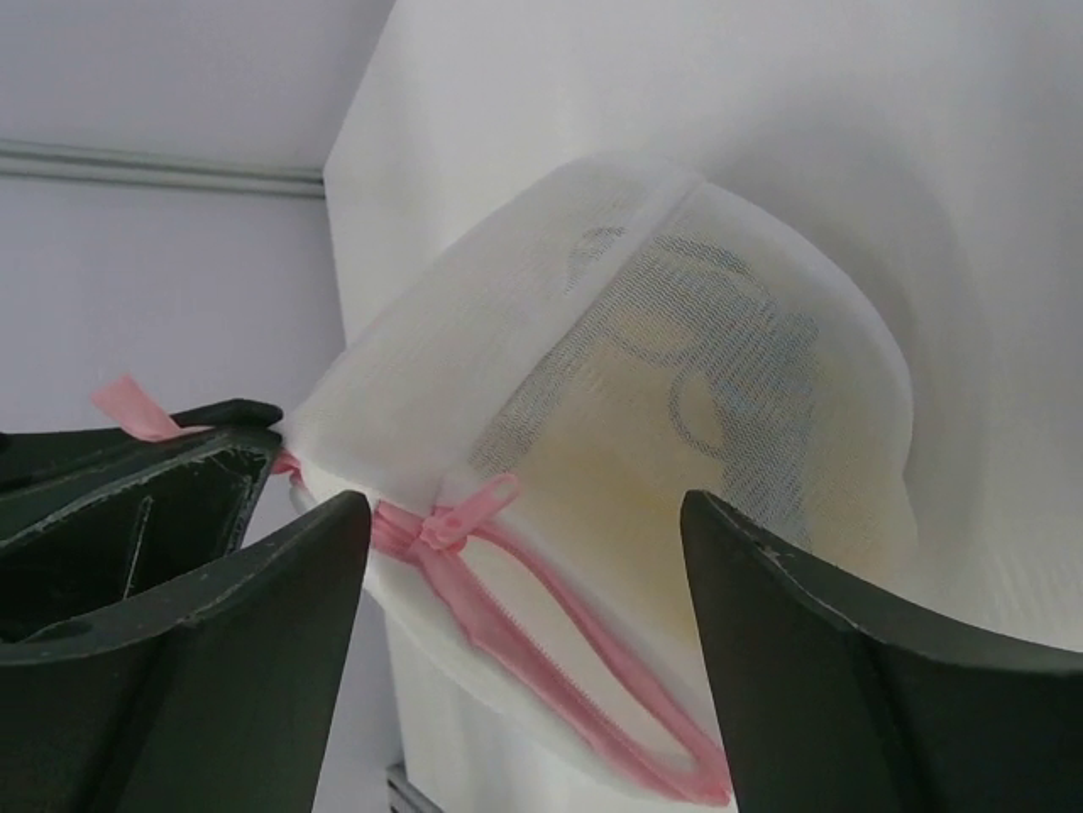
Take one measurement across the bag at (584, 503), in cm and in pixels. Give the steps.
Actual size ≈ 14.8 cm
Endpoints: (456, 680), (786, 227)
Size in the image = √((786 − 456)² + (680 − 227)²) = 560 px
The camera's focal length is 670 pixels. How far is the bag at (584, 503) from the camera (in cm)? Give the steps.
Distance = focal length × actual size / size in the image = 670 × 14.8 / 560 = 17.7 cm
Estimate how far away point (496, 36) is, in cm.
41.1
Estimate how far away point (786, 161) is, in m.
0.236
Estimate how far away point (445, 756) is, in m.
0.600
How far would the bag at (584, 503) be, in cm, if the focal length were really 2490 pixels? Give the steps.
Distance = focal length × actual size / size in the image = 2490 × 14.8 / 560 = 65.8 cm
